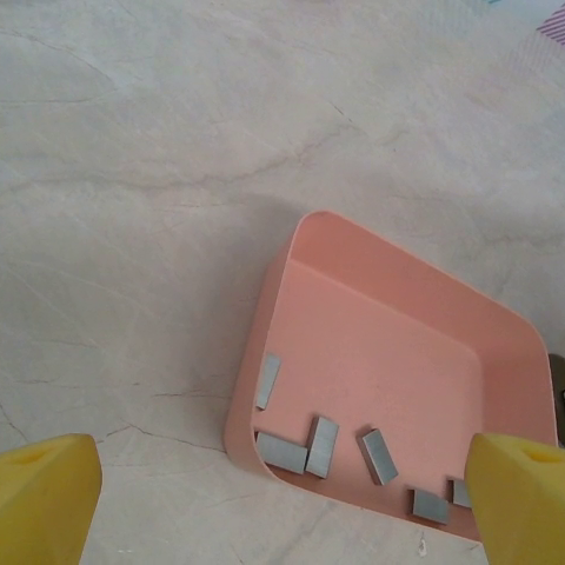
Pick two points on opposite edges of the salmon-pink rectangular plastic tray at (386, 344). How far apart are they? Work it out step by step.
Physical span ≈ 13.1 cm
Edges: (360, 506), (441, 272)
Span in pixels = √((441 - 360)² + (506 - 272)²) = 248 px
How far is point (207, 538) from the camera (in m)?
0.19
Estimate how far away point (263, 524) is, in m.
0.20
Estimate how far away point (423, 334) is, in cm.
29.2
